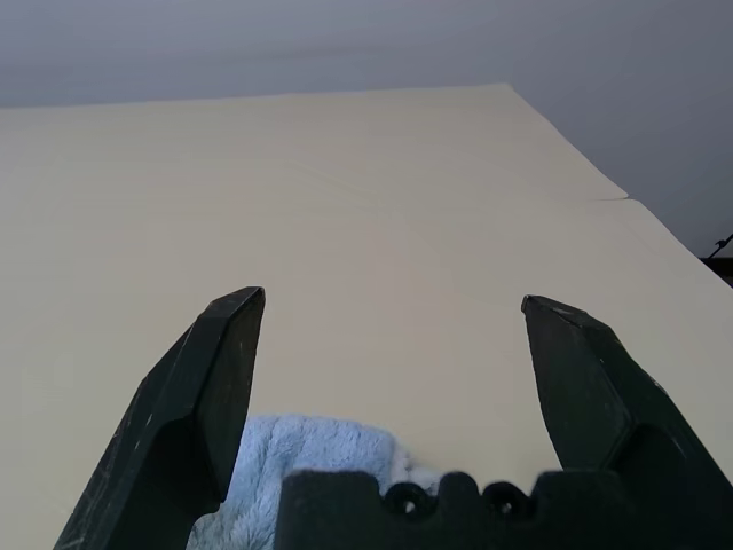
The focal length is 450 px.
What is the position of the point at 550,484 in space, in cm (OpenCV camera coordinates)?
(2.6, 2.9, 6.1)

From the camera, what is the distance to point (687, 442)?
7.0cm

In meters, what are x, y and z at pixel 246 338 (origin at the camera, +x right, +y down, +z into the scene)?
(-0.027, 0.015, 0.106)

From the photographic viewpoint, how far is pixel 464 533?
5.6 centimetres

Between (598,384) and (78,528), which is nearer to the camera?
(78,528)

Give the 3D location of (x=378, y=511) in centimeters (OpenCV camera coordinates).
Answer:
(0.2, 3.0, 5.8)

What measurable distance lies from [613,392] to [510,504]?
0.03m

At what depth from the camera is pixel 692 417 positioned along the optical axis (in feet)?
0.69

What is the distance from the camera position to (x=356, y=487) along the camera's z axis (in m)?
0.06

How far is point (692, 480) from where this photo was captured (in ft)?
0.22

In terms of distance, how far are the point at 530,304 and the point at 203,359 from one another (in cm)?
8.1

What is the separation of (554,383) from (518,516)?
5.0cm

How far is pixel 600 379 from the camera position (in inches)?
3.35

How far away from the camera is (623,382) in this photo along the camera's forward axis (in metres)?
0.08

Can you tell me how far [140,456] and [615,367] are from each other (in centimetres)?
8.4

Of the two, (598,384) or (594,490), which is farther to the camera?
(598,384)

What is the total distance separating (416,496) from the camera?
0.06 m

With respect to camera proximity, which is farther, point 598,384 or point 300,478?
point 598,384

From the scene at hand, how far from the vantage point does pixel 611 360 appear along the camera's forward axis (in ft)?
0.29
